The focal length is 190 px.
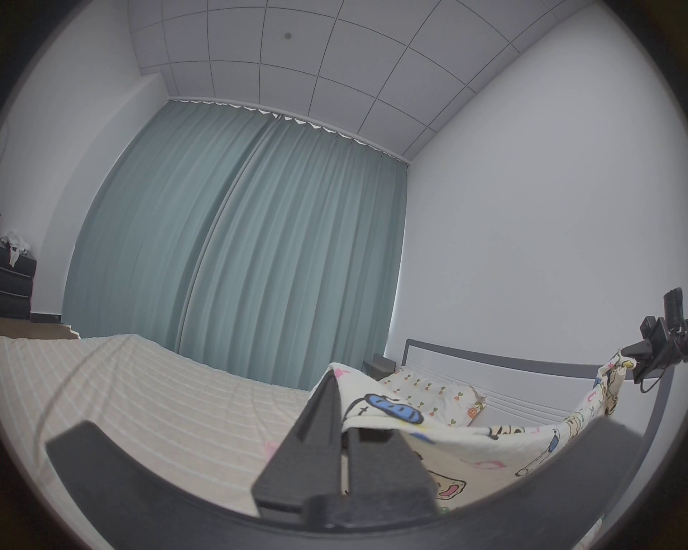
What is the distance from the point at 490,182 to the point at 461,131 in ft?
2.525

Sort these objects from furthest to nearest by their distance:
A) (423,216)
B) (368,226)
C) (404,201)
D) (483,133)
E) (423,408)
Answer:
(404,201), (368,226), (423,216), (483,133), (423,408)

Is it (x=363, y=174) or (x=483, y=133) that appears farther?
(x=363, y=174)

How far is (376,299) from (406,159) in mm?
1795

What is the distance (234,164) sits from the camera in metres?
1.407

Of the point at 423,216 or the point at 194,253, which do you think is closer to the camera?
the point at 194,253

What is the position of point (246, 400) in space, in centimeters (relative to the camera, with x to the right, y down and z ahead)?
(-47.9, 62.0, 74.8)

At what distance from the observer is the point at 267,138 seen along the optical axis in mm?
1557

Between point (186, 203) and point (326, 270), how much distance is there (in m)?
1.368

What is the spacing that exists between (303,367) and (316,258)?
88.2cm

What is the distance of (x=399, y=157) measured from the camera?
2.025 meters

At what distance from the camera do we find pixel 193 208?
1248 mm

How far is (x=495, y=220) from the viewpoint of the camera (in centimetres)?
83.7

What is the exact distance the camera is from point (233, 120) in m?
1.481

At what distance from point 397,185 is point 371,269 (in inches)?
42.08

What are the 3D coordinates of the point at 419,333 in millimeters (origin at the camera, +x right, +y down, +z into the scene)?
(544, 418, 1236)

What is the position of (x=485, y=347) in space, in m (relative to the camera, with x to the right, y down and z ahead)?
(0.672, 0.343, 0.711)

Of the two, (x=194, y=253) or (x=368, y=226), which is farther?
(x=368, y=226)

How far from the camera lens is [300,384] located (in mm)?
1314

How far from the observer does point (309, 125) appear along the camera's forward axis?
175.9cm

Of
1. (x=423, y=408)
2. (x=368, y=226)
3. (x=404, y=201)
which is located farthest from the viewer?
(x=404, y=201)

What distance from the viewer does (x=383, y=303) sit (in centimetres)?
168.4

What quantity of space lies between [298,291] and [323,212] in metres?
0.734
